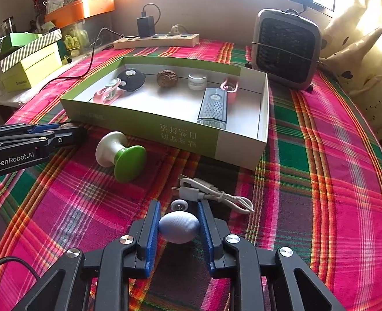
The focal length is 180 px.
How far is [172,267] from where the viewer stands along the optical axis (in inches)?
3.93

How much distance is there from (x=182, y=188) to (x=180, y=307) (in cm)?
8.5

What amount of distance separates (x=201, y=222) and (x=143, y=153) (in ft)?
0.233

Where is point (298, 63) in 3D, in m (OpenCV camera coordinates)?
(0.176, -0.148, 0.220)

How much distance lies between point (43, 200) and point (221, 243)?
16.4 centimetres

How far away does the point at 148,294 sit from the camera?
86 mm

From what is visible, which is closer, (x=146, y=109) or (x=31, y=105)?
(x=146, y=109)

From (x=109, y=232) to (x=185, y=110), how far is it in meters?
0.153

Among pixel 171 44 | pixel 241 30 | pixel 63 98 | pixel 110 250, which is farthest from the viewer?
pixel 241 30

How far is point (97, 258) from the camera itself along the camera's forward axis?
6.2 centimetres

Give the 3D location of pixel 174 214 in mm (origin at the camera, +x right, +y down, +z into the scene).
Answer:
(-9, 35, 102)

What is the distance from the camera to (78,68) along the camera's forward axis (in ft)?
1.161

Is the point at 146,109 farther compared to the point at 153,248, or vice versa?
the point at 146,109

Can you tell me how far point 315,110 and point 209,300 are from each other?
28.5 centimetres

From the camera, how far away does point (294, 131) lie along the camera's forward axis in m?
0.188

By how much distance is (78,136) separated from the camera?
0.511ft

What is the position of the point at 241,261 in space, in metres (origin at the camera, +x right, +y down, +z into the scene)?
(0.022, 0.044, 0.064)

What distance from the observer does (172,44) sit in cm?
41.0

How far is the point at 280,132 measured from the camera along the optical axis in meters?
0.186

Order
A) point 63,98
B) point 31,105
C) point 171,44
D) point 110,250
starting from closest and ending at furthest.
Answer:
point 110,250 < point 63,98 < point 31,105 < point 171,44

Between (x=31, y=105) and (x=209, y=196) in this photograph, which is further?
(x=31, y=105)

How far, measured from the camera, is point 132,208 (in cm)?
12.6

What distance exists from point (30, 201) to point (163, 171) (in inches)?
5.75
